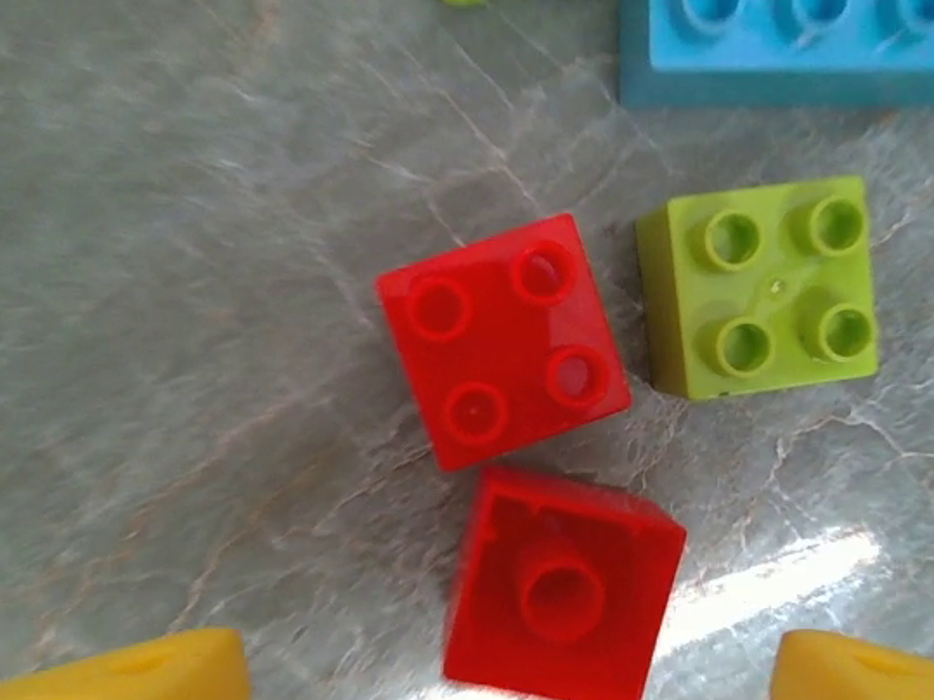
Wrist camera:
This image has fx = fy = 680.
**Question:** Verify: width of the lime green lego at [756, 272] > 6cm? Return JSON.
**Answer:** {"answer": false}

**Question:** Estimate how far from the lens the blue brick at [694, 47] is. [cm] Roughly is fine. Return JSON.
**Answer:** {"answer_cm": 10}

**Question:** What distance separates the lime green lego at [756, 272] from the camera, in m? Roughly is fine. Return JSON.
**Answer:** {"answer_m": 0.11}

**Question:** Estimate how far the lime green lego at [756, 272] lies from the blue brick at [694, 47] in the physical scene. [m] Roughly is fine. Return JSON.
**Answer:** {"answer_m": 0.03}

